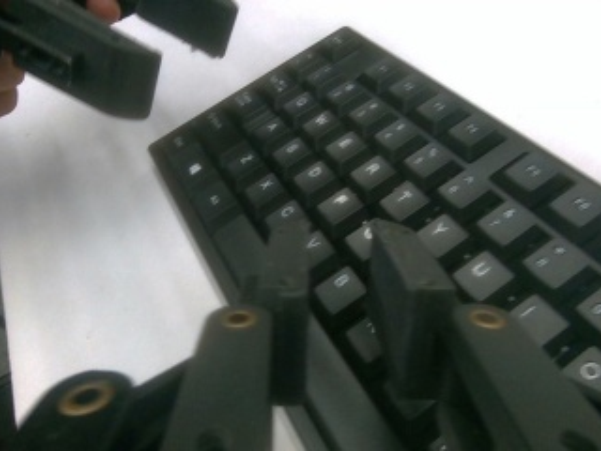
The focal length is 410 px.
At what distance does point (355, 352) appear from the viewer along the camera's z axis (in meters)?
0.124

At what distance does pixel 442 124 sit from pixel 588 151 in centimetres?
6.3

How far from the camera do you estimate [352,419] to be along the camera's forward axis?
0.115 metres

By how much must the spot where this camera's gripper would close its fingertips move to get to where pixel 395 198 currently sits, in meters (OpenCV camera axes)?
(0.025, -0.016, 0.037)

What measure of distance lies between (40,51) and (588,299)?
0.167m

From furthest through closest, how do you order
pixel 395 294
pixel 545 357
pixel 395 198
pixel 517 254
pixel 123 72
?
pixel 395 198, pixel 517 254, pixel 123 72, pixel 395 294, pixel 545 357

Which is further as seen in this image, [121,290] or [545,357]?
[121,290]

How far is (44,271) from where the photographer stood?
7.80 inches

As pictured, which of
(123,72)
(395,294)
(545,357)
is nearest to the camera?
(545,357)

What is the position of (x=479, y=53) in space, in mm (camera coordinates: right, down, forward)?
(96, -92, 216)

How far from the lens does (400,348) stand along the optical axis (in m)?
0.077

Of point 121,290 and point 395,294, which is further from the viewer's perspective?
point 121,290

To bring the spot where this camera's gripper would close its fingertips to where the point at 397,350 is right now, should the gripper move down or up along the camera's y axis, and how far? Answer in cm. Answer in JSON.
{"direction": "down", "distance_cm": 1.8}

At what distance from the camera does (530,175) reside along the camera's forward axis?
14.0 centimetres

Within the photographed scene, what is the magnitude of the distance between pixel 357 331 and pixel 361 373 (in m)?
0.012

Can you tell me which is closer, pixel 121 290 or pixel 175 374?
pixel 175 374

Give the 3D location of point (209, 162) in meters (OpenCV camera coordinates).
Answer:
(-0.041, -0.029, 0.186)

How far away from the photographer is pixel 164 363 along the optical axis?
157 millimetres

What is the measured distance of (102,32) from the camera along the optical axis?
106 mm

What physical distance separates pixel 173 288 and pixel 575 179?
15.9 centimetres

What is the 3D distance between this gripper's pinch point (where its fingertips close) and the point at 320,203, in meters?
0.052

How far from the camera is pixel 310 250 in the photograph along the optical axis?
147mm

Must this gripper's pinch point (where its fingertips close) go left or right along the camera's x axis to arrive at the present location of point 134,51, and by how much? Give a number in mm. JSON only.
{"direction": "left", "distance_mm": 49}

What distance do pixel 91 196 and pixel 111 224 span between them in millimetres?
28

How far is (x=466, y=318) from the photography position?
0.229 ft

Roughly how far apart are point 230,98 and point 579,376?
0.188 metres

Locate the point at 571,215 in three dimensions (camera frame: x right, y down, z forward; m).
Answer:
(0.087, -0.003, 0.129)
